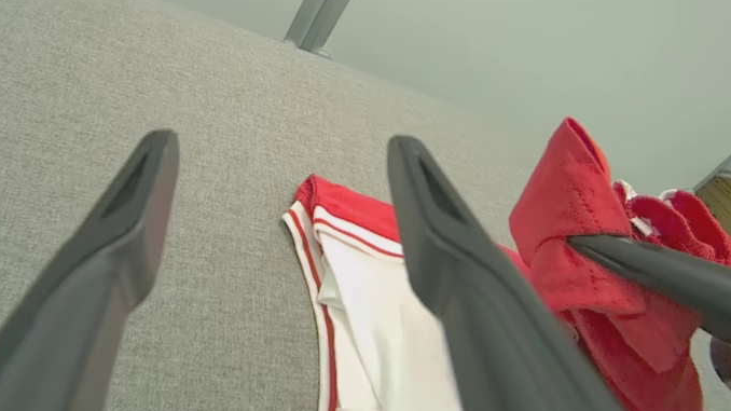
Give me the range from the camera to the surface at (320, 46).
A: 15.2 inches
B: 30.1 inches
B
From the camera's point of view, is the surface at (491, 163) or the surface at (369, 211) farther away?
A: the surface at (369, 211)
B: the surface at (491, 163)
B
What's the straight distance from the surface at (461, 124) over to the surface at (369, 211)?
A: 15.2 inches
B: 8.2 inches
B
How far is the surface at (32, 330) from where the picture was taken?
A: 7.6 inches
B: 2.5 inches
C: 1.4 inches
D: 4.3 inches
B
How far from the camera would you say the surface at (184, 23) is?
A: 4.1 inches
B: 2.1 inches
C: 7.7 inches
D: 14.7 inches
D
